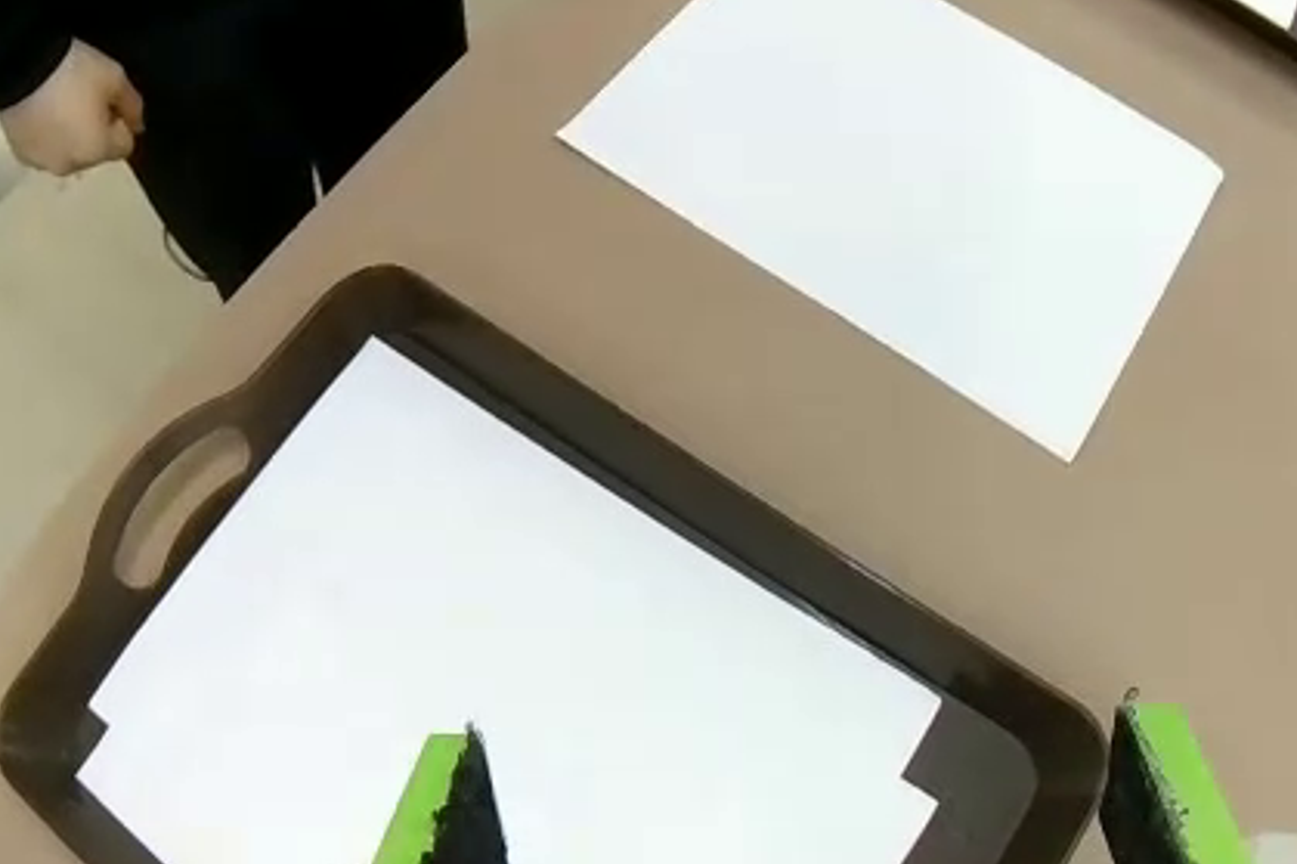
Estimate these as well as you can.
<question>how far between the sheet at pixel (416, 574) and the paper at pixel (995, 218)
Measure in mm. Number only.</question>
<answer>328</answer>
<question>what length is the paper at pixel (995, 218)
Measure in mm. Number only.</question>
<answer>297</answer>
